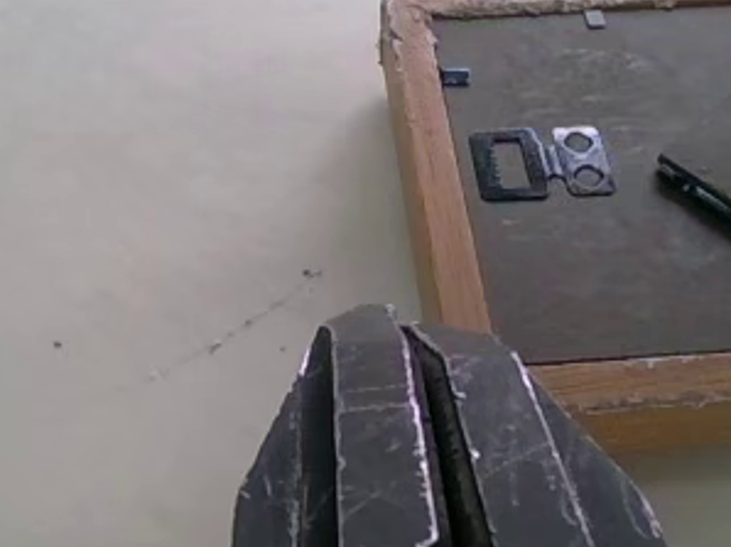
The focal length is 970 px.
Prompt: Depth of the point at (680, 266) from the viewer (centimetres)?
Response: Maybe 16.6 cm.

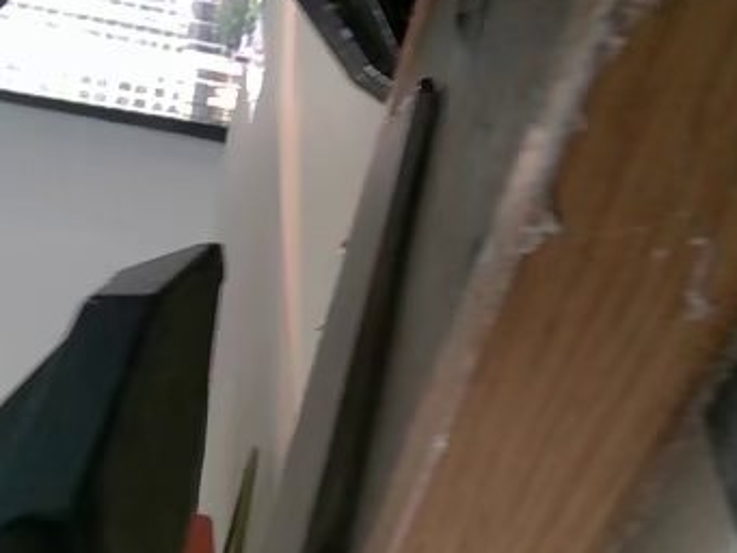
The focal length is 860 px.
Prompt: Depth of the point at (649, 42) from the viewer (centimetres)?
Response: Maybe 6.1 cm.

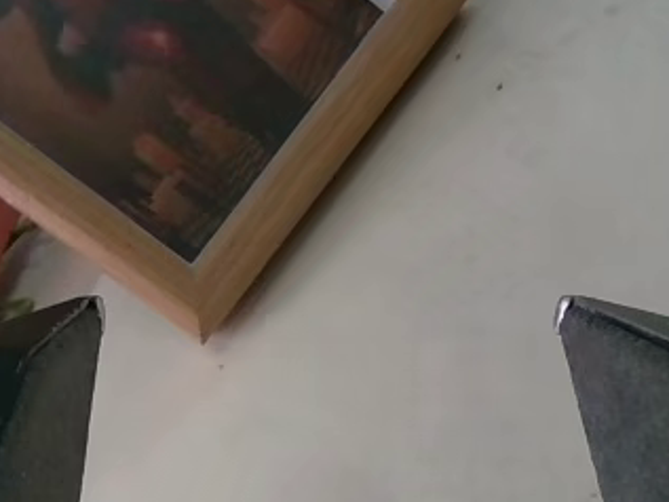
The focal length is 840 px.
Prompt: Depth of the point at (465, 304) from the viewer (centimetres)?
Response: Maybe 15.9 cm.

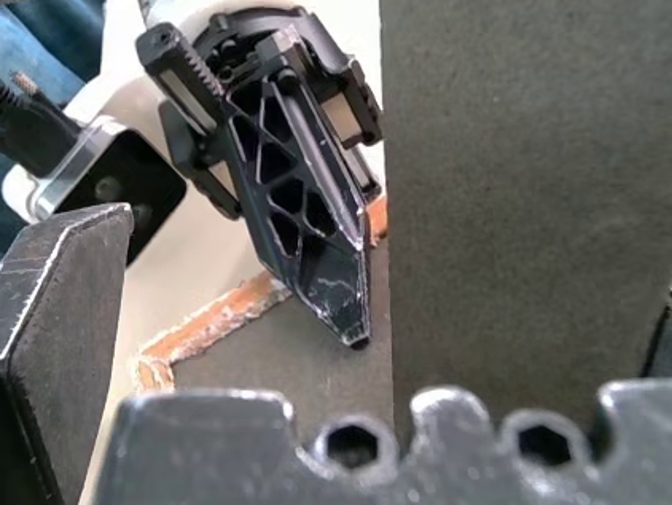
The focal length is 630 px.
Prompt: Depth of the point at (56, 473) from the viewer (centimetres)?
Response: Maybe 6.6 cm.

